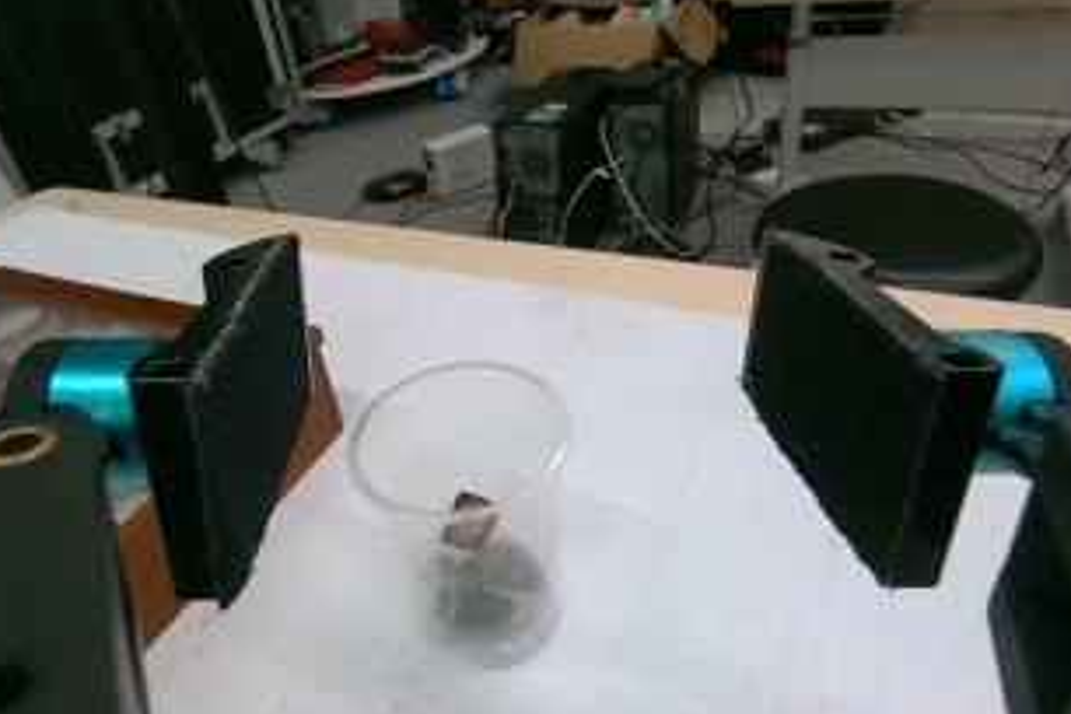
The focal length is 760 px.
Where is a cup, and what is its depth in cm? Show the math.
Position in the image: (460, 439)
Opposite edges: (446, 650), (463, 367)
Apparent size = √((463 - 446)² + (650 - 367)²) = 284 px
Physical size ≈ 10.0 cm
Distance = focal length · physical size / apparent size = 760 · 10.0 / 284 = 26.8 cm
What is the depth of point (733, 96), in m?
2.484
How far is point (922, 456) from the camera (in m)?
0.075
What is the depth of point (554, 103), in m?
1.731
